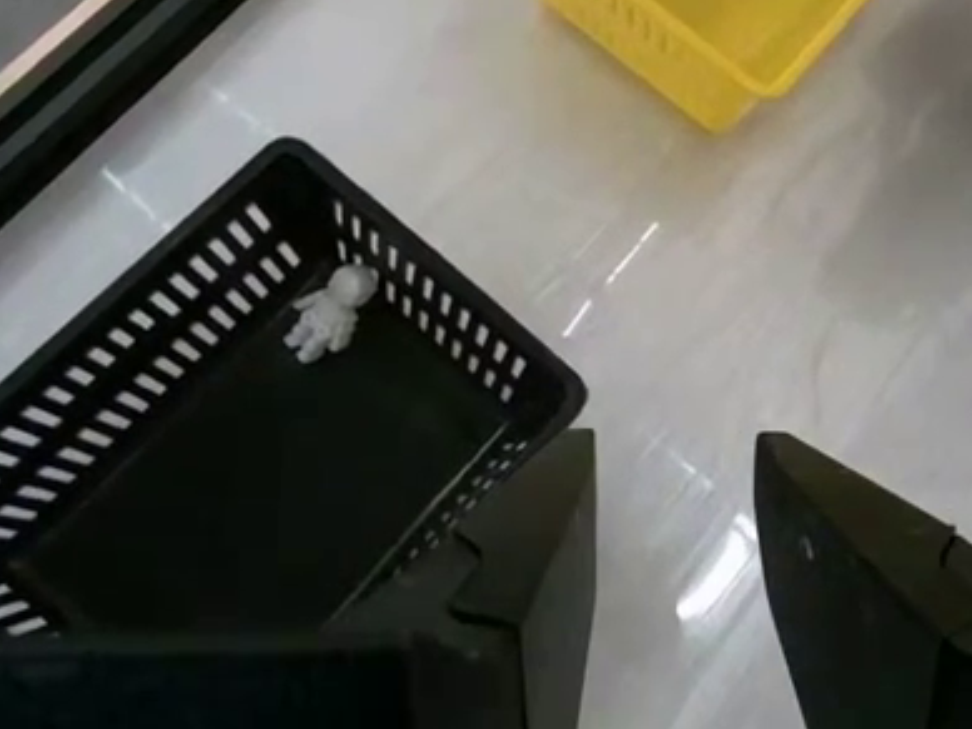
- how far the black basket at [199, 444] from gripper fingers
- 19.4 cm
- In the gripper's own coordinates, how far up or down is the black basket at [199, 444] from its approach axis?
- down 6.3 cm
